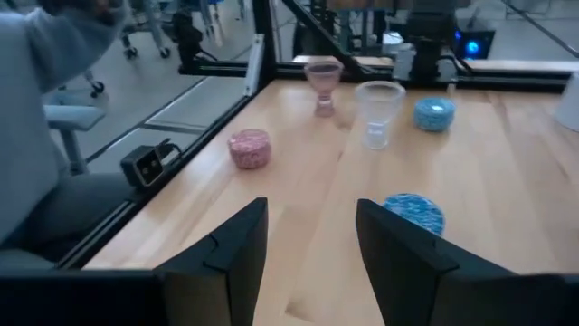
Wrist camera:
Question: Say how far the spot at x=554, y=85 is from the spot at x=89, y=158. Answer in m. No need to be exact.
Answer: ~2.45 metres.

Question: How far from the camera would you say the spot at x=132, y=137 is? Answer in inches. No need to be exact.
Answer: ~89 inches.

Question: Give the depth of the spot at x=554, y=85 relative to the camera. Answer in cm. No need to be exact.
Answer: ~55 centimetres.

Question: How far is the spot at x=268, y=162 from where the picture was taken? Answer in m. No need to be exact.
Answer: ~0.45 metres.

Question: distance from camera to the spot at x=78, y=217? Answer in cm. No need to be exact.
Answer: ~61 centimetres.

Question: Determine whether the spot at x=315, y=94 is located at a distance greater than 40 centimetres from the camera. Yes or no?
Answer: Yes.

